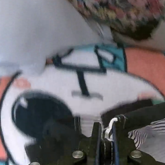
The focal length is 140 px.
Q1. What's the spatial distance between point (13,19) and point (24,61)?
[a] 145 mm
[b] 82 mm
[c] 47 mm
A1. b

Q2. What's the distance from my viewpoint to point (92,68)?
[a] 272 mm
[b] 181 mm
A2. a

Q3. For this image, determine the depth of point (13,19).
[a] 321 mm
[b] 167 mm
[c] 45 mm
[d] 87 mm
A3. b

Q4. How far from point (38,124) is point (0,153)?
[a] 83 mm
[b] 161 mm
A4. a

